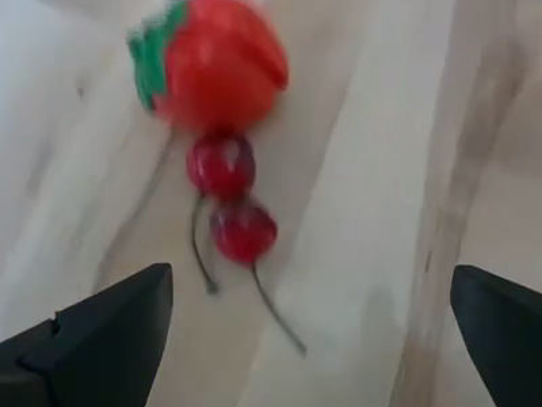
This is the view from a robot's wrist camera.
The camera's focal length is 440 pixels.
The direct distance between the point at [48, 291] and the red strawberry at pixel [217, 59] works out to 93 millimetres.
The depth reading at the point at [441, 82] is 167 millimetres.
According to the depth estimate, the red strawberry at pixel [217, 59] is 128 millimetres from the camera.
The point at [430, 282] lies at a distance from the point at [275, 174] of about 64 millimetres.
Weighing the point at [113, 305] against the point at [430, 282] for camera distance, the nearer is the point at [113, 305].
